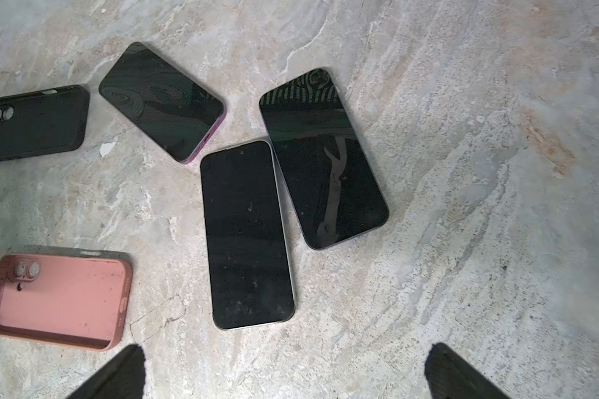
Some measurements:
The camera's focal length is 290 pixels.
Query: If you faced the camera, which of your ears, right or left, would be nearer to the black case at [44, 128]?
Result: Right
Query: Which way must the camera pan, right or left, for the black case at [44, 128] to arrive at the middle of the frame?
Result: Left
